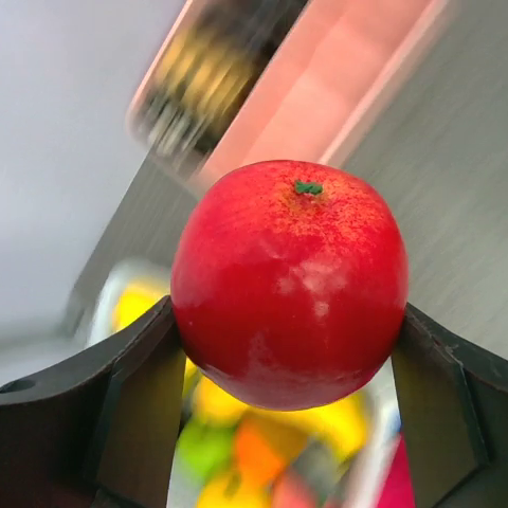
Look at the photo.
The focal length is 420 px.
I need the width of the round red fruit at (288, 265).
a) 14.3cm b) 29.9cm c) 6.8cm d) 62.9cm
c)
